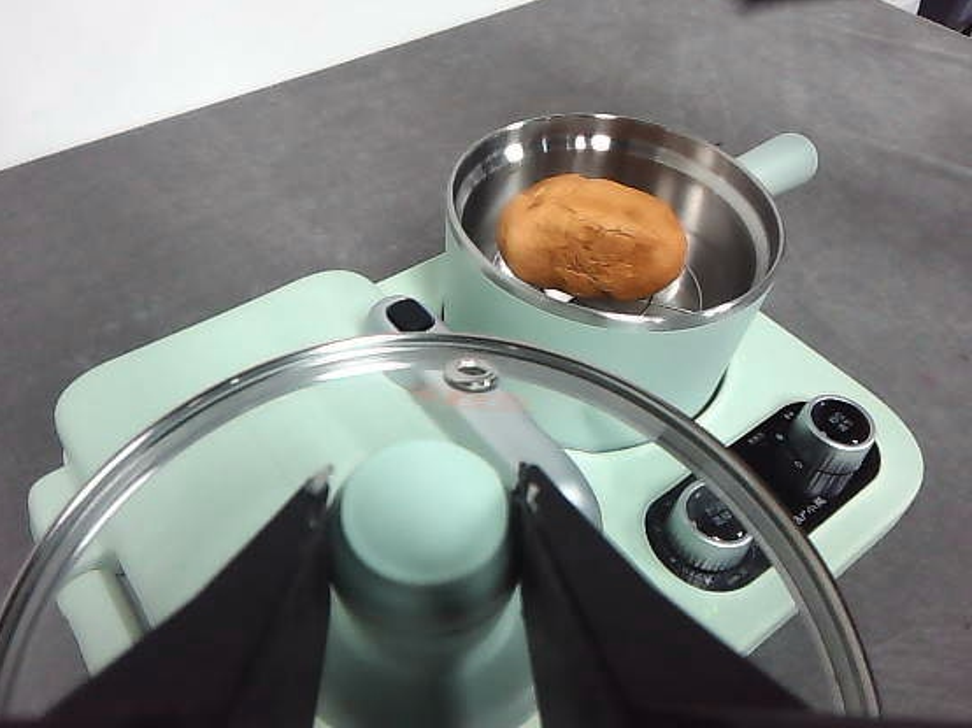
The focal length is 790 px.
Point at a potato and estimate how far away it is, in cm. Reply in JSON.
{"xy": [592, 235], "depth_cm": 37.1}
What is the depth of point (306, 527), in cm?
10.1
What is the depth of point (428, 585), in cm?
11.0
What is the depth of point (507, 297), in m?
0.344
